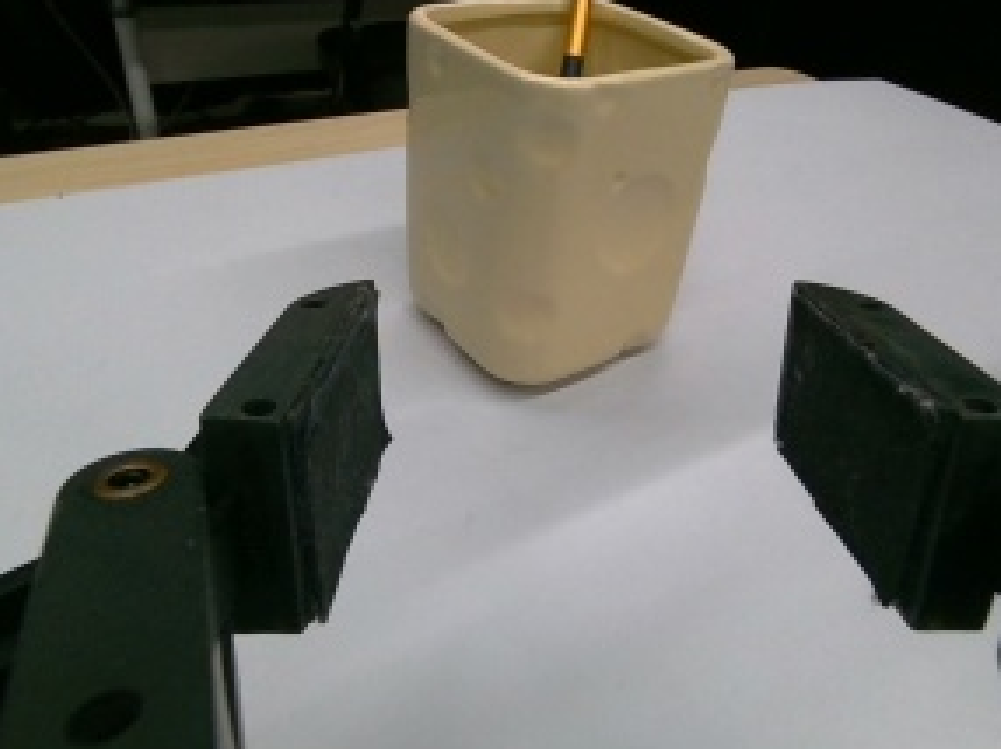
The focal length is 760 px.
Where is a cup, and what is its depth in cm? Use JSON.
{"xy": [554, 159], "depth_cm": 20.6}
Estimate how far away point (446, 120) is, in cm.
23.0
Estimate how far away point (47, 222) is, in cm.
32.4
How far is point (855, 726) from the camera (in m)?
0.177
